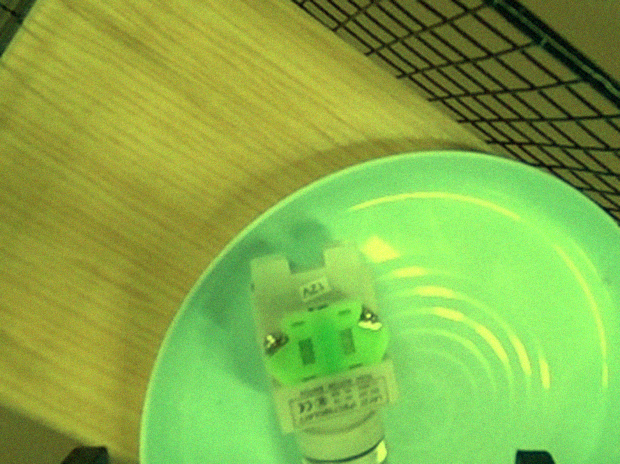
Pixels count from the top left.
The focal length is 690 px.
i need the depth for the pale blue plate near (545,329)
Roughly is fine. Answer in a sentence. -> It's about 245 mm away.
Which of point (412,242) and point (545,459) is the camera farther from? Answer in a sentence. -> It would be point (412,242).
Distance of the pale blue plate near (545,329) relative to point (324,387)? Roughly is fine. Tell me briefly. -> Close to 93 mm.
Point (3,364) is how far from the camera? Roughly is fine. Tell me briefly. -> Maybe 214 mm.
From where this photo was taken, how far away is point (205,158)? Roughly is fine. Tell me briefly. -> Maybe 216 mm.
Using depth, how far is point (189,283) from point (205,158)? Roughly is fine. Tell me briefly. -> Estimated: 40 mm.
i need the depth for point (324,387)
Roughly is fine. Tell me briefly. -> Roughly 201 mm from the viewpoint.
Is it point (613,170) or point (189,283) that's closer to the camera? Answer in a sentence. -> Point (613,170) is closer to the camera.
